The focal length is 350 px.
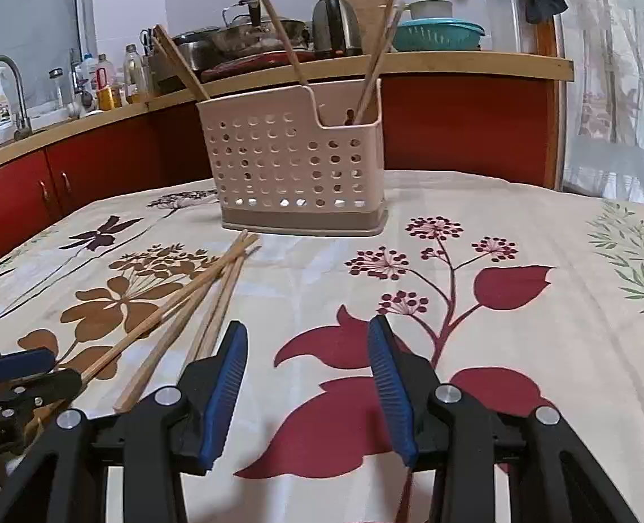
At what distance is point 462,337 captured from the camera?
19.6cm

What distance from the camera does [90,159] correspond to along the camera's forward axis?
794 mm

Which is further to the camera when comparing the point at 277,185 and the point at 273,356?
the point at 277,185

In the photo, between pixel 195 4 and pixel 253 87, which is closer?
pixel 253 87

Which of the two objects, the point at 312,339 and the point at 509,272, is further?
the point at 509,272

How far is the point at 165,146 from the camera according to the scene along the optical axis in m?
0.972

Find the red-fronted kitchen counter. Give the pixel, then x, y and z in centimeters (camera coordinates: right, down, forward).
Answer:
(77, 168), at (-68.0, -25.3, 76.4)

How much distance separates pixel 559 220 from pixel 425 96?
14.12 inches

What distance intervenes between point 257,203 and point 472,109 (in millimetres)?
427

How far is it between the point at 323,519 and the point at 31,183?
0.974 meters

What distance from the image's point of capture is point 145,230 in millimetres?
405

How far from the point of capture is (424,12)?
753 millimetres

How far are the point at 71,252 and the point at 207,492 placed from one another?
0.394 meters

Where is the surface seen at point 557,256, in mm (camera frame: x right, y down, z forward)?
(209, -2, 254)

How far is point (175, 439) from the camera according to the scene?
0.064 meters

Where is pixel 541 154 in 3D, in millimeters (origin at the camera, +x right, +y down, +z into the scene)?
(389, -182, 499)

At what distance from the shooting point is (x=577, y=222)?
0.997 ft

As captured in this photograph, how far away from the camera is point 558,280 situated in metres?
0.226
